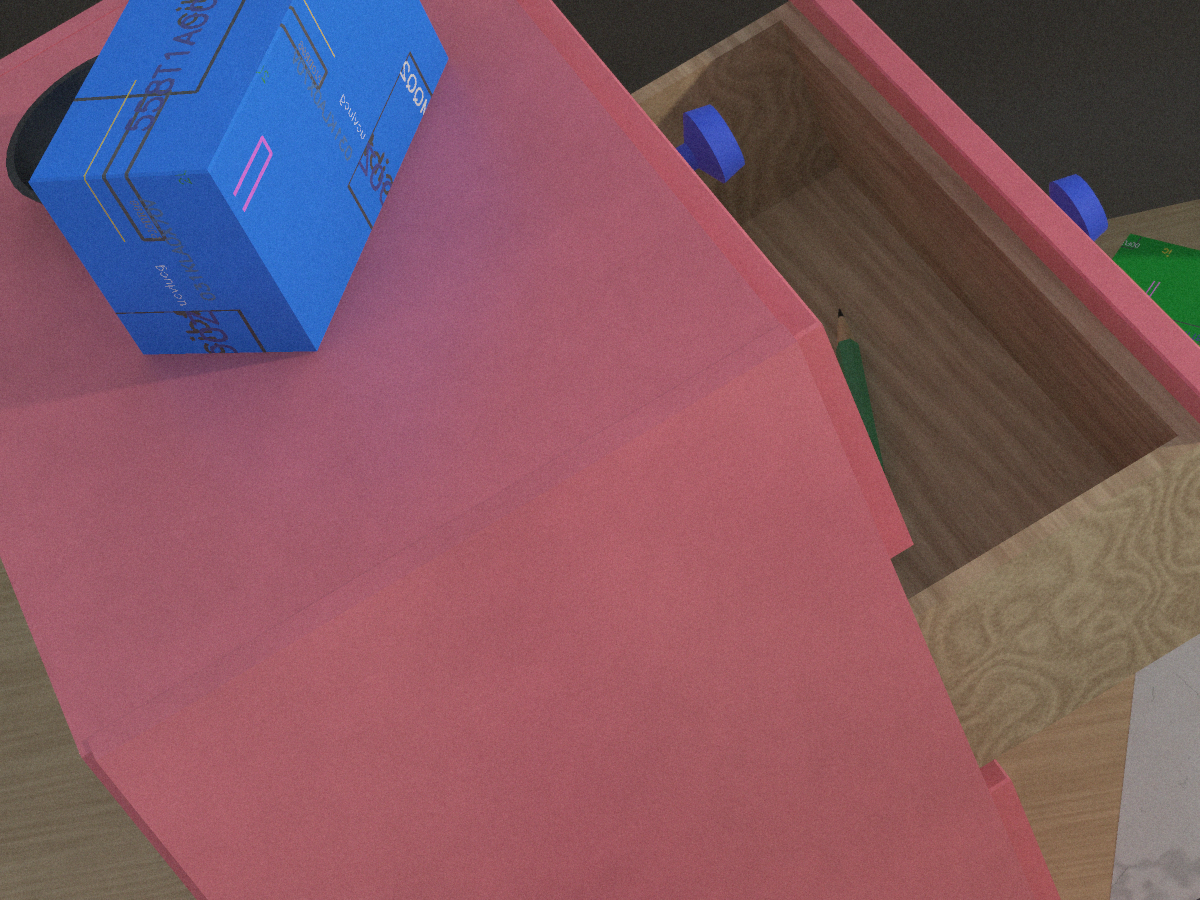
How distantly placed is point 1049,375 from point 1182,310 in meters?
0.294

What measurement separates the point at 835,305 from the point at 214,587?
1.306 feet

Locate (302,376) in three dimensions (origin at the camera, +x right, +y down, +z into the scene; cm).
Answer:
(-9.0, -2.2, 86.1)

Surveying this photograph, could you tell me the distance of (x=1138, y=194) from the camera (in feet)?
5.198

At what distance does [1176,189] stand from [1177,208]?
0.405ft

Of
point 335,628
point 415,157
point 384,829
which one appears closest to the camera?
point 335,628

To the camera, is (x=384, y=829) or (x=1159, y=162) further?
(x=1159, y=162)

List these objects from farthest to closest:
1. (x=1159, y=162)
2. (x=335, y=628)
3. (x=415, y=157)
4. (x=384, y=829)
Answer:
(x=1159, y=162) → (x=415, y=157) → (x=384, y=829) → (x=335, y=628)

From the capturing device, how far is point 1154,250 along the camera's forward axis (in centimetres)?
135.0

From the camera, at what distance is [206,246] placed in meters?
0.839

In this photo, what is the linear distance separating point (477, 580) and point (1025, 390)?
1.120 ft

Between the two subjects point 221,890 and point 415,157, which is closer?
point 221,890

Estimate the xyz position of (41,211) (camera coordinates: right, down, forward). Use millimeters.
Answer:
(-190, -81, 963)

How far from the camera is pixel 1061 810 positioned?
124.4cm

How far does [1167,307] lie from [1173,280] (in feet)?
0.057

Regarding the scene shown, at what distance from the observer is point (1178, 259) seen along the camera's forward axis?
4.398ft

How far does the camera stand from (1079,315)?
0.974 meters

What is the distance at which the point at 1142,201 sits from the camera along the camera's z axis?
5.210 ft

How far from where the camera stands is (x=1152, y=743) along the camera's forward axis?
1250 mm

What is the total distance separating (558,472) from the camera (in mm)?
795

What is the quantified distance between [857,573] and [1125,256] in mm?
535

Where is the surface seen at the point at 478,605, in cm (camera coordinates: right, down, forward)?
(-3.5, 4.4, 80.7)
